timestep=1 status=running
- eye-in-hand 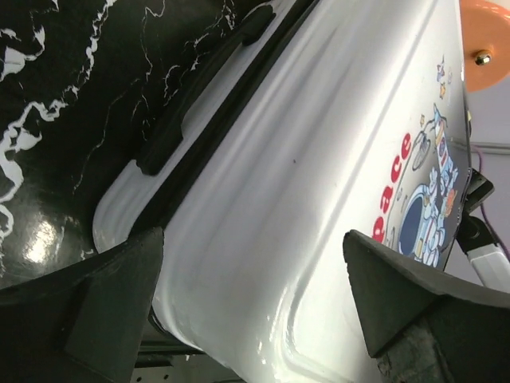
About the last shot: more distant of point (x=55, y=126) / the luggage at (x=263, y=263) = point (x=55, y=126)
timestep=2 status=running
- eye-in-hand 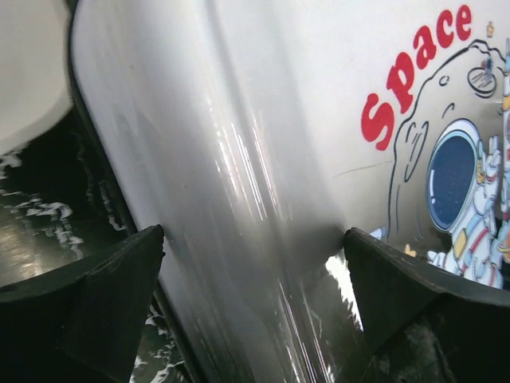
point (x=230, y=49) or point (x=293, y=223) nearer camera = point (x=230, y=49)
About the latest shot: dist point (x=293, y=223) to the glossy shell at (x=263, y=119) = 0.042 m
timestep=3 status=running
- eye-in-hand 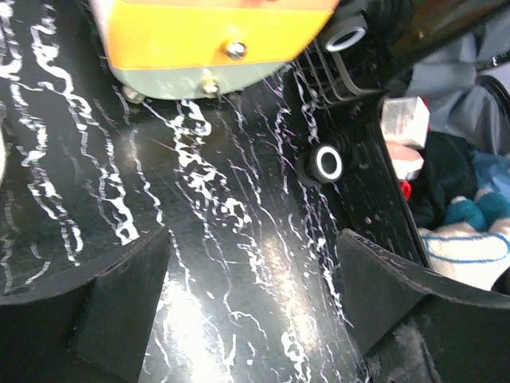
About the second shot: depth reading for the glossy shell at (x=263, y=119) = 0.112 m
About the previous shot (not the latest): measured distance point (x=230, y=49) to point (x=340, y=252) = 0.101 m
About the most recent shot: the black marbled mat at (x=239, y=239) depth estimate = 0.407 m
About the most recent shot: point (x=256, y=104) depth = 0.473 m
